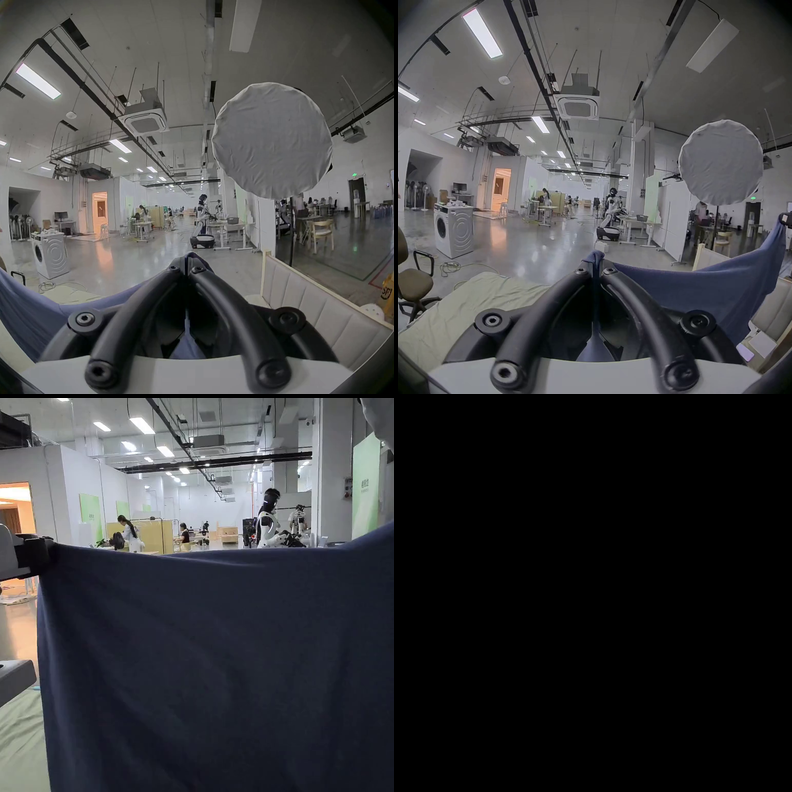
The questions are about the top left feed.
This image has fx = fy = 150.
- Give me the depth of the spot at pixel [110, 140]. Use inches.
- approx. 145.9 in
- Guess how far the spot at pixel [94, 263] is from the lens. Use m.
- approx. 2.720 m
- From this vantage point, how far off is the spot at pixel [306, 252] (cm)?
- approx. 267.6 cm
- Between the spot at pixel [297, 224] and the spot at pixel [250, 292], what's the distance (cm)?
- approx. 327.2 cm
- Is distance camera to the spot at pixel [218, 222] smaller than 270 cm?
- nope
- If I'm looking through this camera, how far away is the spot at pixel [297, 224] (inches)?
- approx. 150.7 in
